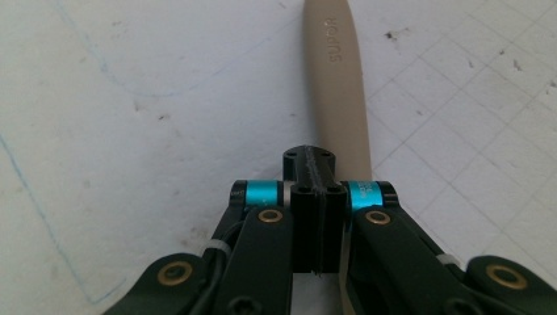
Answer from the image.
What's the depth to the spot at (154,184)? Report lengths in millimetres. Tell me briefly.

The spot at (154,184) sits about 115 millimetres away.

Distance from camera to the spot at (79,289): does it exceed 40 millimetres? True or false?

True

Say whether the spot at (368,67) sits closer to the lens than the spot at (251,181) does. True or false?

False

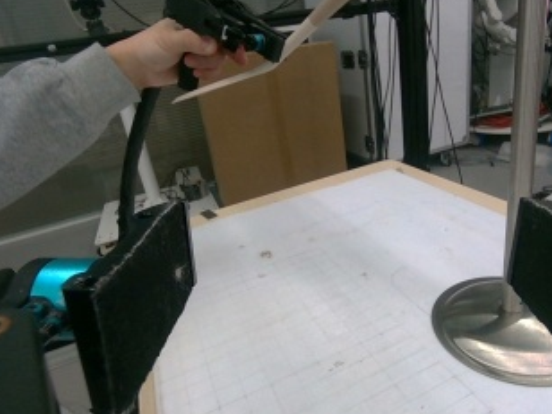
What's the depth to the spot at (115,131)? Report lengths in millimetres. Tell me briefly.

The spot at (115,131) sits about 2826 millimetres away.

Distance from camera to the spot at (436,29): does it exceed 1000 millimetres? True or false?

True

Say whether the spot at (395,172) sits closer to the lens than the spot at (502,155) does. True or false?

True

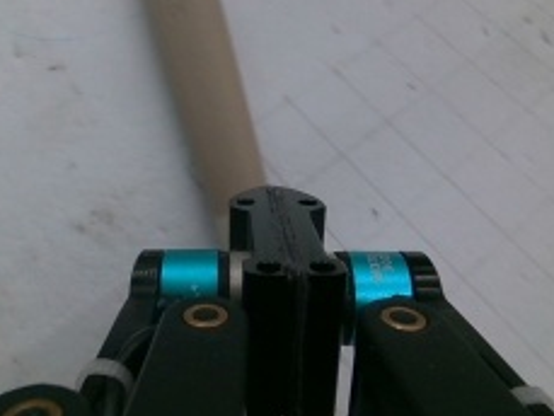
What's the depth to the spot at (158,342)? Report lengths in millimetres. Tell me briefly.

The spot at (158,342) sits about 64 millimetres away.

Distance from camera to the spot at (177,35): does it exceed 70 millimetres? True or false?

True

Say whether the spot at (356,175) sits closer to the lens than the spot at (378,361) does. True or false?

False

